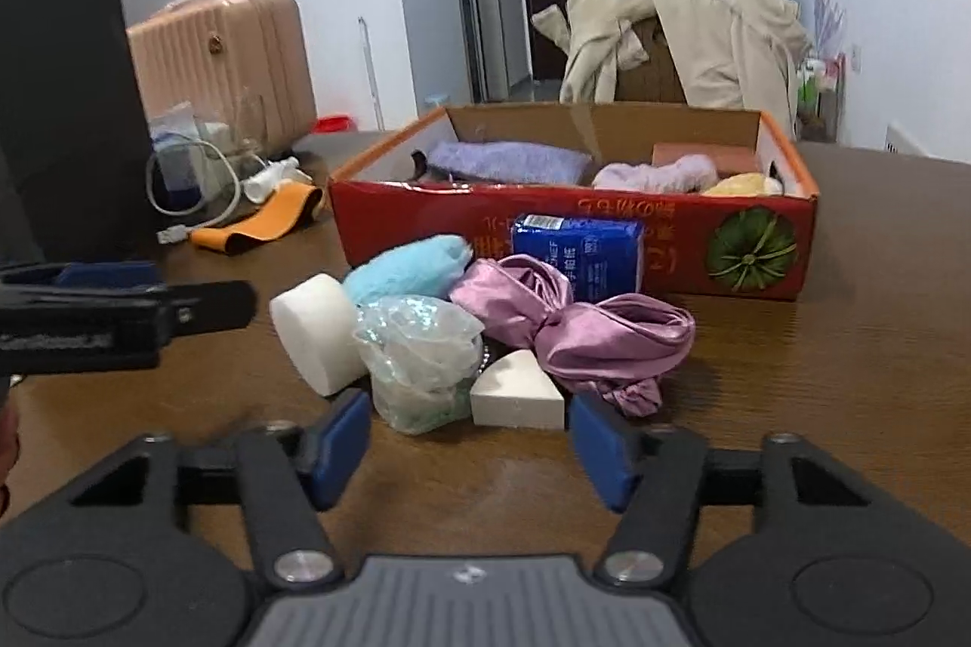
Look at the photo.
If the robot picked up the red cardboard box at pixel 690,243, which horizontal direction would it need to carry it to reach the white wedge sponge at pixel 516,397?
left

Relative to the white round sponge at pixel 319,333, is the white wedge sponge at pixel 516,397 on the left or the right in the image?
right

If you use the blue fluffy ball as a reference, is the blue tissue pack on the left or the right in the photo?
right

If you start at the red cardboard box at pixel 690,243 and move toward the white wedge sponge at pixel 516,397 in the picture, do you go down or up?
down

Is the white wedge sponge at pixel 516,397 narrow enough for a parallel gripper with a 2.9 inches stroke?
yes

